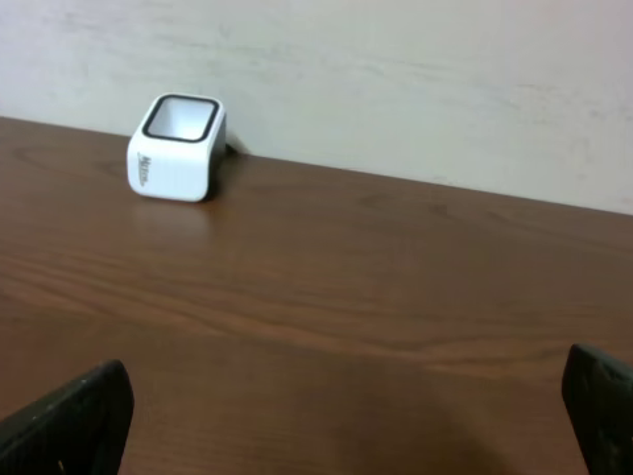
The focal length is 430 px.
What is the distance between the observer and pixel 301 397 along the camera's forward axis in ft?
0.94

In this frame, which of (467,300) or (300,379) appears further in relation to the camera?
(467,300)

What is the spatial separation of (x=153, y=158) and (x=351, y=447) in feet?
1.15

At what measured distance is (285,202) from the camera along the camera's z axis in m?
0.51

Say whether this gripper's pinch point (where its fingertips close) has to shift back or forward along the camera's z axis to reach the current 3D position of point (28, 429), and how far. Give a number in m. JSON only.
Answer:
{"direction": "back", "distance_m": 0.030}

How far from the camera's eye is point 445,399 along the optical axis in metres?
0.29

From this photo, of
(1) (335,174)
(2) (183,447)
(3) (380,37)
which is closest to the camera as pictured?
(2) (183,447)

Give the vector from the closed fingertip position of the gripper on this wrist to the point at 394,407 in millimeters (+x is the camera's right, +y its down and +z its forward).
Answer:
(49, 80, 192)

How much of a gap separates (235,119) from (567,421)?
51.4cm

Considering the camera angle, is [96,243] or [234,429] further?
[96,243]

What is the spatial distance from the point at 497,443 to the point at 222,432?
17.5cm

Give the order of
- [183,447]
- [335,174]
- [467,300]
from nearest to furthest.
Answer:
[183,447]
[467,300]
[335,174]

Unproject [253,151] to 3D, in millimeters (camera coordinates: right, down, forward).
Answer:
(-89, -124, 619)

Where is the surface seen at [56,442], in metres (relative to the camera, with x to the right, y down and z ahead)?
(-0.042, 0.033, 0.071)

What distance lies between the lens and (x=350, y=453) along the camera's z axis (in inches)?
10.10

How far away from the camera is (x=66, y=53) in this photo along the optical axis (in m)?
0.58

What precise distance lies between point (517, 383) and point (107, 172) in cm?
49.7

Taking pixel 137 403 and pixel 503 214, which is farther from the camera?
pixel 503 214

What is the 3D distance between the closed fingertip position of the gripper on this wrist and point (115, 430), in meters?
0.05

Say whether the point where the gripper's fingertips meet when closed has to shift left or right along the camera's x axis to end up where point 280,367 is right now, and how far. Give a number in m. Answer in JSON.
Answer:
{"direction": "left", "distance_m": 0.030}

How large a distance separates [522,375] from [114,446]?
1.028ft

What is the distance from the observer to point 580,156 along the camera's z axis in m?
0.56

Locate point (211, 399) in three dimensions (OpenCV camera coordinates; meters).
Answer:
(-0.067, 0.104, 0.279)

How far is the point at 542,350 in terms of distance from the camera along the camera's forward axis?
34.5 cm

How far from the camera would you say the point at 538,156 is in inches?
22.37

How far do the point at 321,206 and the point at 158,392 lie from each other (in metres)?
0.29

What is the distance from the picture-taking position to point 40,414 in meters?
0.07
